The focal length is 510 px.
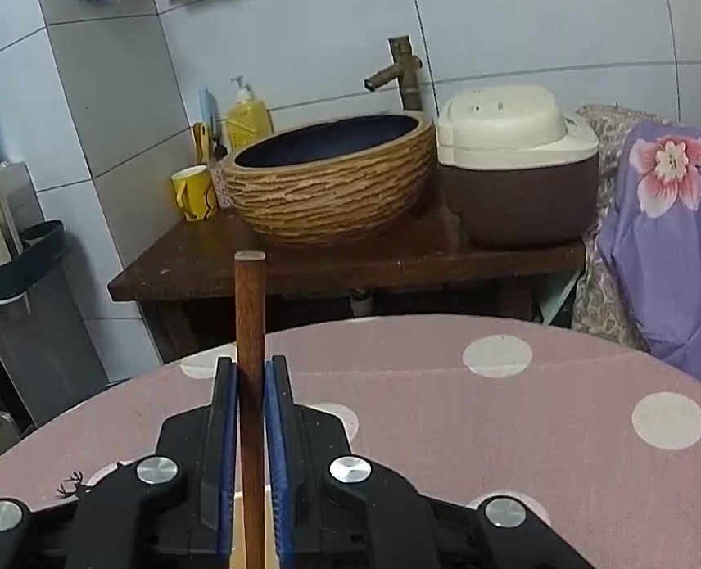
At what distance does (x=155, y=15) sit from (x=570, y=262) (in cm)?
101.7

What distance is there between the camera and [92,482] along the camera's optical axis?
0.400 m

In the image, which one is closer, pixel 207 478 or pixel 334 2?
pixel 207 478

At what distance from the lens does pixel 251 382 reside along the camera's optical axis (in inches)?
4.56

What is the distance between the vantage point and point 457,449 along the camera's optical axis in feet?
1.288

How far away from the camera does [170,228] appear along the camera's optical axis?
1039 millimetres

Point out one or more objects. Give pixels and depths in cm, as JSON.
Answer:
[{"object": "chopstick", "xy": [251, 339], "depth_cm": 11.4}]

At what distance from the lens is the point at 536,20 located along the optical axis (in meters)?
0.909

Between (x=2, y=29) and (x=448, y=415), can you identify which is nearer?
(x=448, y=415)

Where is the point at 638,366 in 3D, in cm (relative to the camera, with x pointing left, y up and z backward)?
(-27.9, -8.1, -42.1)

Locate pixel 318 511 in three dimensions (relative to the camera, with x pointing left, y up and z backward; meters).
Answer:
(0.004, -0.036, -0.074)

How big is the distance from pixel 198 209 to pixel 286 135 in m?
0.251

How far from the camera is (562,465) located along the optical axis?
35.1 cm

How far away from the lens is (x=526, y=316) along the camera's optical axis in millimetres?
742

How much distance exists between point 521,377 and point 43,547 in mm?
446

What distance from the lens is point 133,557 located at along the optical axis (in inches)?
2.19

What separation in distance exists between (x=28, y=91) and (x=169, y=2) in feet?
1.452

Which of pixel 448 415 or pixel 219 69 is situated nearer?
pixel 448 415
